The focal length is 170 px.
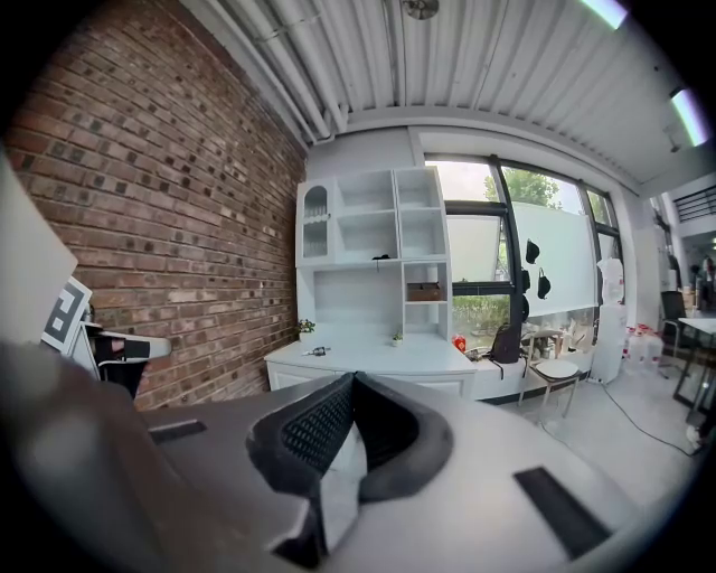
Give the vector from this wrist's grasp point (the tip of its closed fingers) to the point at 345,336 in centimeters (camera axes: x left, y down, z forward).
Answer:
(9.3, 28.9, 107.6)

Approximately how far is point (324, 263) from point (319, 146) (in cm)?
137.2

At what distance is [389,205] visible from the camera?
1.21 meters

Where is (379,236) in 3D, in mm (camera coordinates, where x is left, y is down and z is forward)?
(-156, -393, 1236)

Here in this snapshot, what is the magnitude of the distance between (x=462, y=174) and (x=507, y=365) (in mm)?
1978

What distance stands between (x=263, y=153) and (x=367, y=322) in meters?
1.44

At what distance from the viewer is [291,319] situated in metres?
1.24

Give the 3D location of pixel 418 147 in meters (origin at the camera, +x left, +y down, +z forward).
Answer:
(-0.548, -1.299, 1.232)

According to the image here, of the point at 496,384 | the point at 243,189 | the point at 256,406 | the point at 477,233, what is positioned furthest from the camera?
the point at 477,233

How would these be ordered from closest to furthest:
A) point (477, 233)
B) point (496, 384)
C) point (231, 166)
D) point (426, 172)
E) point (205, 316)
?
1. point (205, 316)
2. point (231, 166)
3. point (426, 172)
4. point (496, 384)
5. point (477, 233)

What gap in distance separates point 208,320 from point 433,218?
1.40 metres

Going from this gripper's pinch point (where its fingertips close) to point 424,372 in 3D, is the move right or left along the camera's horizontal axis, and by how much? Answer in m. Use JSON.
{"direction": "right", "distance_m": 0.268}

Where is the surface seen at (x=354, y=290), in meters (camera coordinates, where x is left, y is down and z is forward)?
(0.041, 0.014, 1.362)

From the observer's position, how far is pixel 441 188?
0.91 metres

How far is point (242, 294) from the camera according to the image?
2.570ft

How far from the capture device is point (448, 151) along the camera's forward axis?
1415mm

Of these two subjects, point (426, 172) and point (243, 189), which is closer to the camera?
point (243, 189)

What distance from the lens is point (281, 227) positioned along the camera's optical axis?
3.639ft

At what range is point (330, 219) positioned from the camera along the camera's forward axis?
103.9 cm

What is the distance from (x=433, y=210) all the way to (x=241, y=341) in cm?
132.1

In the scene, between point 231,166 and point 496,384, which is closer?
point 231,166

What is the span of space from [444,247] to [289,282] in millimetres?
1099

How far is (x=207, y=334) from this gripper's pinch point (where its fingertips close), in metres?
0.81

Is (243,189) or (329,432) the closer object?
(329,432)

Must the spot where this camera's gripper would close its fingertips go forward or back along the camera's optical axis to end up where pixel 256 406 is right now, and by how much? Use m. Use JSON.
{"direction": "back", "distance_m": 0.044}

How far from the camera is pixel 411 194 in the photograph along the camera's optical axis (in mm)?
1179

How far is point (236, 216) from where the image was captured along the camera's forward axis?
72.3cm
